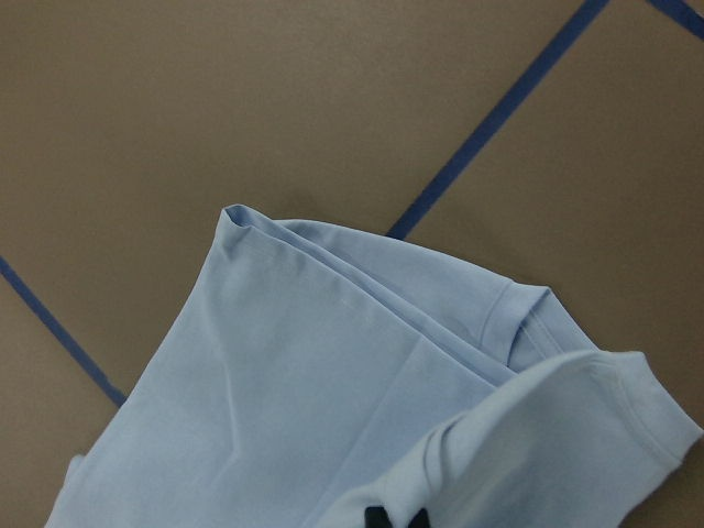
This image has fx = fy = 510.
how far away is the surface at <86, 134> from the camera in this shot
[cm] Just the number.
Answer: 35.6
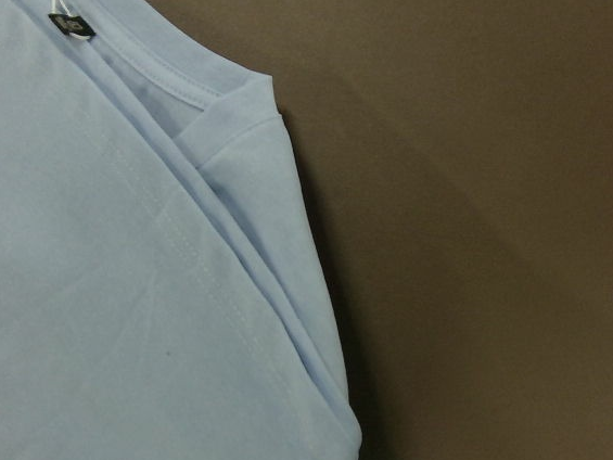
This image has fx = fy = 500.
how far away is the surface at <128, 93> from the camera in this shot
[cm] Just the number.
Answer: 21.8
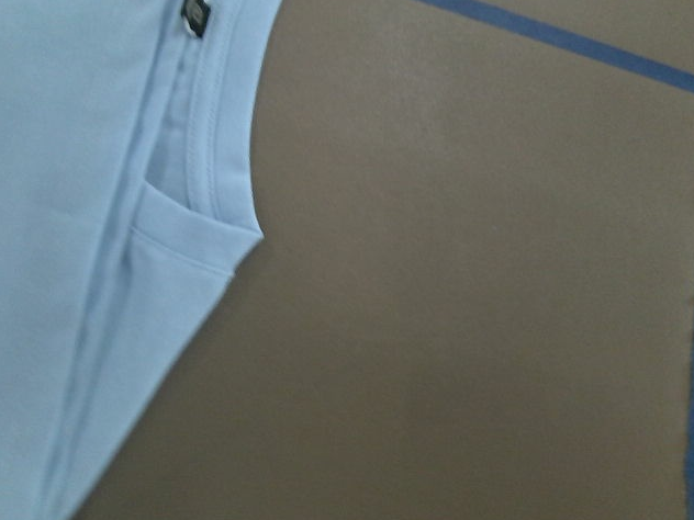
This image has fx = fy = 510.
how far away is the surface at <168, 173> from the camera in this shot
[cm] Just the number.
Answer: 20.2
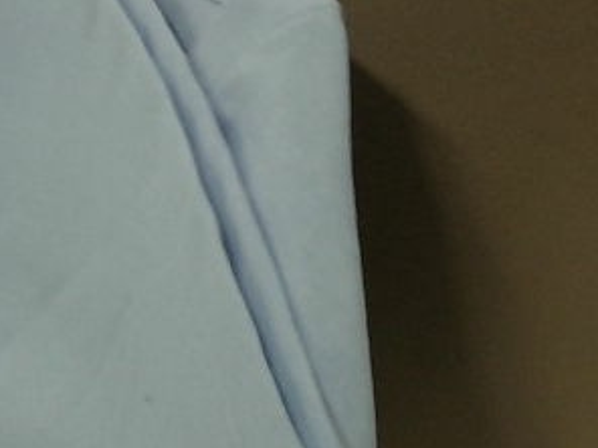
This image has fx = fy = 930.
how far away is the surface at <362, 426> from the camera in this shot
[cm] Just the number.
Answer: 17.8
